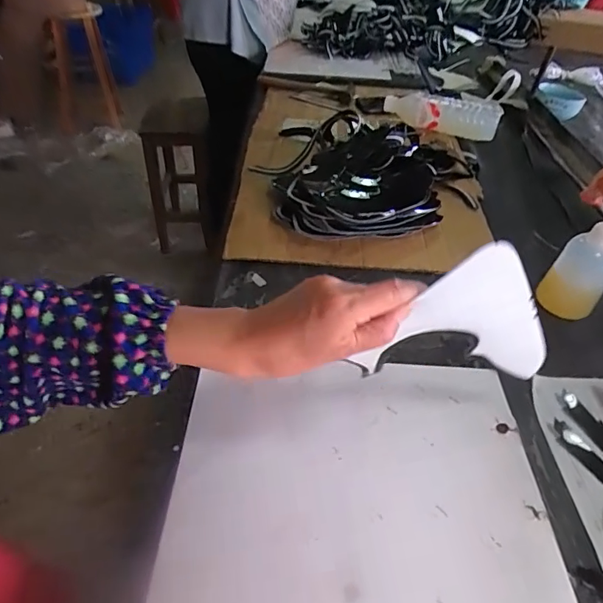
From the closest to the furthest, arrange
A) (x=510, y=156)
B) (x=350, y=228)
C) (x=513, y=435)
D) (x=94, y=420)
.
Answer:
(x=513, y=435), (x=350, y=228), (x=510, y=156), (x=94, y=420)

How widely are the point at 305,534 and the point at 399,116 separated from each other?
3.044ft

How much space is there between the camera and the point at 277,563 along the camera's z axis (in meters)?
0.38

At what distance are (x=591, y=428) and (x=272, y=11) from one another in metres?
1.39

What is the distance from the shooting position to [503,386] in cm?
50.1

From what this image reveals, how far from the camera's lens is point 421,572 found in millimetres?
371

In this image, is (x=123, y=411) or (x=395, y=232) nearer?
(x=395, y=232)

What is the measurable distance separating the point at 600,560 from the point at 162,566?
0.35 metres

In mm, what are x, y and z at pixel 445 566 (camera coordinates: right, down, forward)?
(111, 206, 375)

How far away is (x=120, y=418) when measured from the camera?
52.37 inches

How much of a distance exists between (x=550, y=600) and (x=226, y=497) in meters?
0.26

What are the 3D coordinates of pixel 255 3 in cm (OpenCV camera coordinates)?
(-13.9, -89.5, 139.7)

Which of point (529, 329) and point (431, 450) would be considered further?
point (431, 450)

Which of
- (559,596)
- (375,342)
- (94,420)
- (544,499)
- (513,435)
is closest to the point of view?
(375,342)

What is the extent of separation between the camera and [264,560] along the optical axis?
38.4 cm

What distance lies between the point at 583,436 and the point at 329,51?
1254 millimetres

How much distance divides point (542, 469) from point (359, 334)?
0.25 metres

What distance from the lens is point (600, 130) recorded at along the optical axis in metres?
1.11

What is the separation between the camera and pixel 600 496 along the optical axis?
428mm

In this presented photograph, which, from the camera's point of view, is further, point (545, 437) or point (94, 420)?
point (94, 420)

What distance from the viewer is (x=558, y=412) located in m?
0.48

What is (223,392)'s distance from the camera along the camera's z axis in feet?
1.57

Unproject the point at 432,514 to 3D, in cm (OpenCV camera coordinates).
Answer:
(11.0, 17.9, 40.4)
